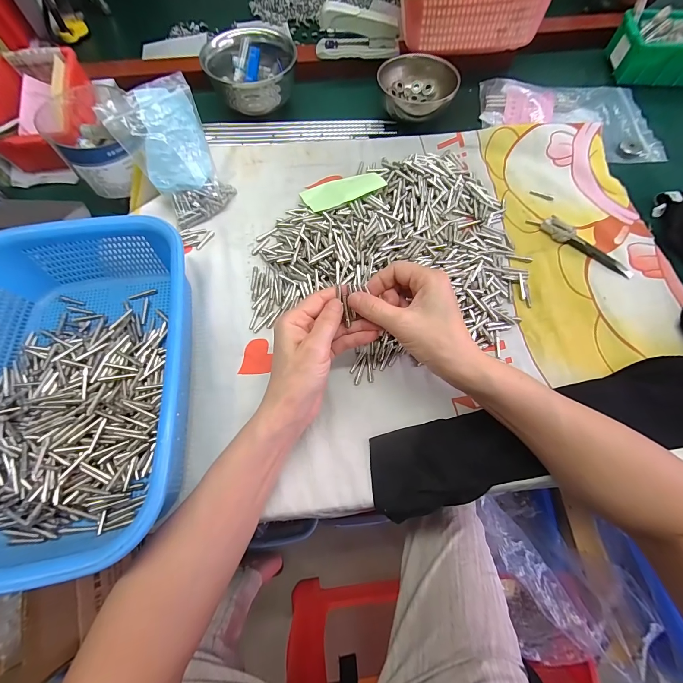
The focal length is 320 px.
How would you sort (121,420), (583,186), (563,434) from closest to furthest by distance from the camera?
(563,434), (121,420), (583,186)

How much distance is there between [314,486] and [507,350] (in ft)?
0.747

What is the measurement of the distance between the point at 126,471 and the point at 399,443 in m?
0.235

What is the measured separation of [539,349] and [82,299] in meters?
0.483

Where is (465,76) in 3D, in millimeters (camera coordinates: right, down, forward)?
(185, -396, 475)

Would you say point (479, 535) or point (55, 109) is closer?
point (55, 109)

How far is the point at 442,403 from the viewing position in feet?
0.983

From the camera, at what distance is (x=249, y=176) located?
414 mm

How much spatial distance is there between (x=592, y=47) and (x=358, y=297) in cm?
65.4

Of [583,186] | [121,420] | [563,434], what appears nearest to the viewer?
[563,434]

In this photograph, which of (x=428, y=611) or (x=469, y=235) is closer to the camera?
(x=469, y=235)

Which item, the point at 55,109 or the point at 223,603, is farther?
the point at 223,603

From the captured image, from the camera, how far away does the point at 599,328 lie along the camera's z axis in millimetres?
324

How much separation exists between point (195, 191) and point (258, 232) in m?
0.083

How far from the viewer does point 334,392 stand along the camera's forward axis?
0.308m

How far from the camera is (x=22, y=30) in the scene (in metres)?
0.498

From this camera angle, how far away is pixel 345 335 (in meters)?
0.279

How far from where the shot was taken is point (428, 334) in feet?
0.773

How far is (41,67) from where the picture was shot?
1.375 feet

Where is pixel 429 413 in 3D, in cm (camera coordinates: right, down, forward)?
(8.1, 6.7, 29.4)

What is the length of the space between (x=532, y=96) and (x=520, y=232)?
0.767 feet

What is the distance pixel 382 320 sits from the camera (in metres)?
0.249

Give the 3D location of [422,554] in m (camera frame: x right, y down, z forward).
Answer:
(0.127, 0.335, 0.501)
